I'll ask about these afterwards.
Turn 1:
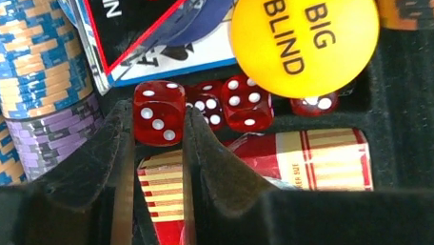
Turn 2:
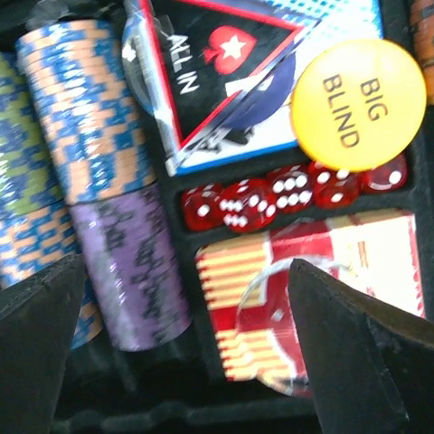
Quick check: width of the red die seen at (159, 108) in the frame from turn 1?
17 millimeters.
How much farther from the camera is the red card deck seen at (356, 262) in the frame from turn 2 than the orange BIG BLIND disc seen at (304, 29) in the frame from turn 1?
21 millimeters.
